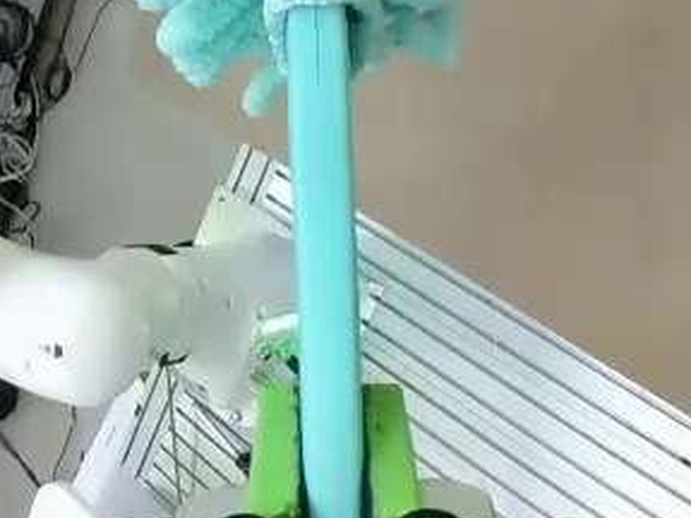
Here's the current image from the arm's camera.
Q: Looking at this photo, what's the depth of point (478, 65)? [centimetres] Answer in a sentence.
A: The distance from the camera to point (478, 65) is 68.0 cm.
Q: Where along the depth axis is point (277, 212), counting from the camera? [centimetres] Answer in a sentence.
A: In camera coordinates, point (277, 212) has a depth of 96.0 cm.
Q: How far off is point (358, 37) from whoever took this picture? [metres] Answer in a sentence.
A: The distance from the camera to point (358, 37) is 0.134 m.
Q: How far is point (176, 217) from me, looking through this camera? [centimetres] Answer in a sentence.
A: Point (176, 217) sits 204.9 cm from the camera.
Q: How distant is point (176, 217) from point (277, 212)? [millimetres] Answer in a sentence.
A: The straight-line distance between point (277, 212) and point (176, 217) is 1139 mm.
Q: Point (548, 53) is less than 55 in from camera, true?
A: yes
